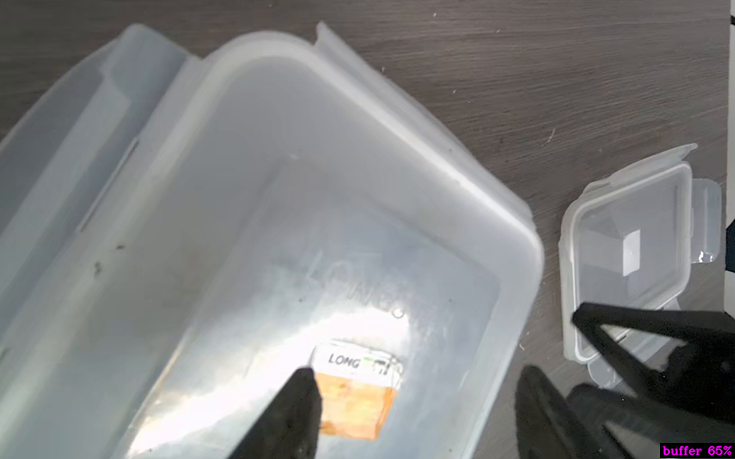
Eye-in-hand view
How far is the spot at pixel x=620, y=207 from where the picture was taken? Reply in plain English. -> Close to 33.8 centimeters.
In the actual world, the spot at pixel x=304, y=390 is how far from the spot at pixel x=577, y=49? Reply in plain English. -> Straight line: 31.5 centimeters.
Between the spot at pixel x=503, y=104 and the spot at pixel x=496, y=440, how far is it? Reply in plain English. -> ~24.5 centimeters
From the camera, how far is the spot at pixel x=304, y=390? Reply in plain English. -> The depth is 9.3 centimeters.
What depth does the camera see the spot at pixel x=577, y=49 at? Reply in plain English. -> It's about 28.2 centimeters away.
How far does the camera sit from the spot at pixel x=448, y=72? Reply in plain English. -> It's about 23.4 centimeters away.
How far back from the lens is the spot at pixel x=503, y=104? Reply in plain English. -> That's 25.9 centimeters.
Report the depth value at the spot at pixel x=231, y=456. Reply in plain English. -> Approximately 7.5 centimeters.
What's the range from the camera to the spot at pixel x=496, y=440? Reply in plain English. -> The spot at pixel x=496, y=440 sits about 31.6 centimeters away.
